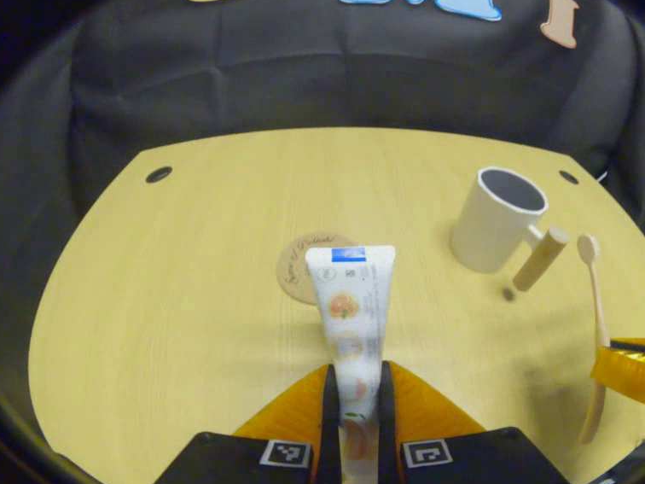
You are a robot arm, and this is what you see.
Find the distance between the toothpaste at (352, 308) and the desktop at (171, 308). approx. 23.3cm
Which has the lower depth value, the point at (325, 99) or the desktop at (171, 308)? the desktop at (171, 308)
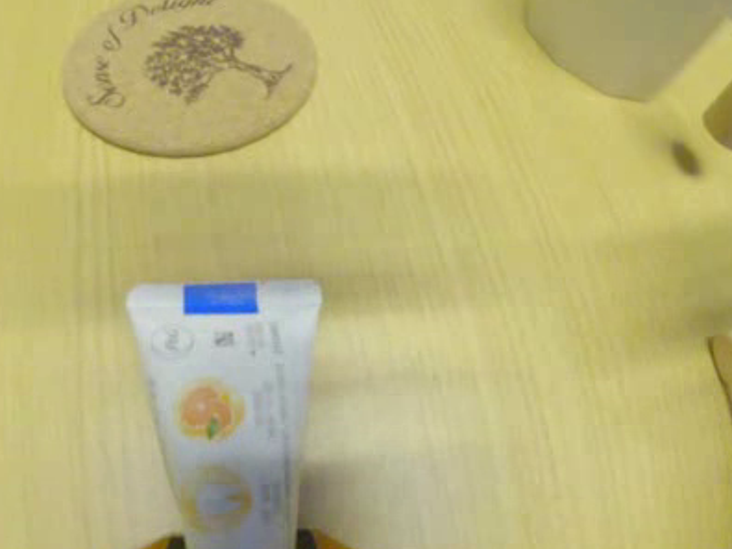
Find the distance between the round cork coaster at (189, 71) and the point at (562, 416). approx. 18.7cm
